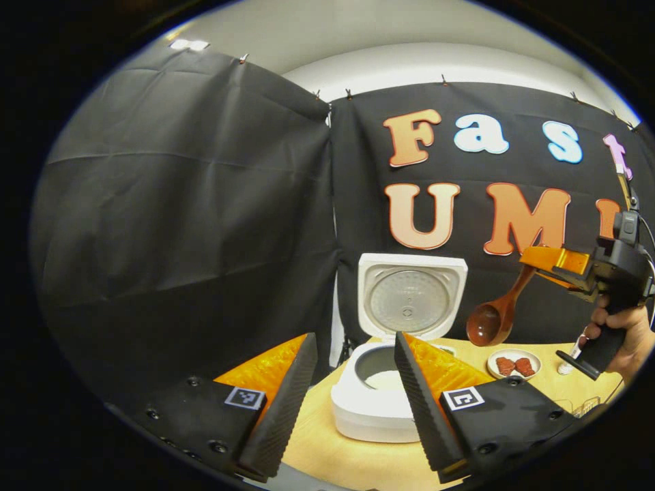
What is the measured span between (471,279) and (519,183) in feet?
1.574

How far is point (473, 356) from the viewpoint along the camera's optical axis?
21.40 inches

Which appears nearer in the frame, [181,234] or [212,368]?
[181,234]

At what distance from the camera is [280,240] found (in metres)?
0.837

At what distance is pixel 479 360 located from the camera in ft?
1.665

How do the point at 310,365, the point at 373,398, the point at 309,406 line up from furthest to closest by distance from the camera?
the point at 309,406
the point at 373,398
the point at 310,365

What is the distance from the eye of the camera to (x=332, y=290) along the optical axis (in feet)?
3.739

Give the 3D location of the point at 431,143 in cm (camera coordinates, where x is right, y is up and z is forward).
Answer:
(43.9, 51.2, 77.7)

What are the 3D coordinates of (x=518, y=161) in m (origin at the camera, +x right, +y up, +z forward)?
(0.718, 0.380, 0.534)

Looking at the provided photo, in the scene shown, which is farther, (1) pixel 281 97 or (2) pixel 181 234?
(1) pixel 281 97

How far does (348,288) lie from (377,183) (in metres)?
0.631

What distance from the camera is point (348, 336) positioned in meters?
1.175

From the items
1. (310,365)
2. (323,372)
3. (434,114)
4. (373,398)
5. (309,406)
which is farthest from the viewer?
(323,372)

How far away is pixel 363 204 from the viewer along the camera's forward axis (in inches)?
41.21

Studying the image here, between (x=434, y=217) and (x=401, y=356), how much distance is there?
0.824 m

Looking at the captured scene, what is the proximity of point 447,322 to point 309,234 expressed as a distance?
2.339 ft

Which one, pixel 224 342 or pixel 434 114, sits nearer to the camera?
pixel 224 342

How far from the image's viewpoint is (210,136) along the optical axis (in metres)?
0.543

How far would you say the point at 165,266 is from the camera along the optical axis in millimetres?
466

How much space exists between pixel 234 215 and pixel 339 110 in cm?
96.3

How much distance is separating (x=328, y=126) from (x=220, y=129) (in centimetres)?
73.7

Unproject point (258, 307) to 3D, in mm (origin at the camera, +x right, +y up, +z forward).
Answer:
(-257, -254, 748)

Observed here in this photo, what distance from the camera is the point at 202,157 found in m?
0.539
